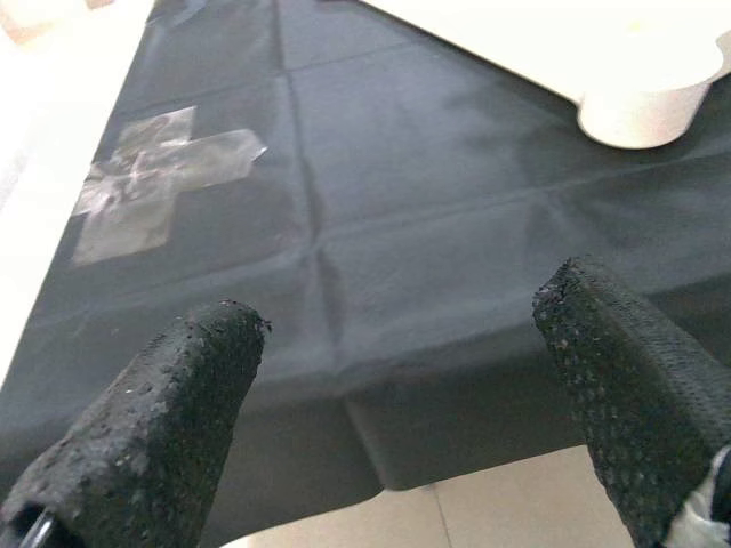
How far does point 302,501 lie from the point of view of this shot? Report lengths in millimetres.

224 mm.

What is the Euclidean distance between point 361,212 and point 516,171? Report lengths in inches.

About 3.2 in apart.

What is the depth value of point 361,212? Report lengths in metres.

0.238 m.

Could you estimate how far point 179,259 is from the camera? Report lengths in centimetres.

It's 23.8 cm away.

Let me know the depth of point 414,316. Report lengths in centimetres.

It's 19.2 cm away.

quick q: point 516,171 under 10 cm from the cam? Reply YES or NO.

NO

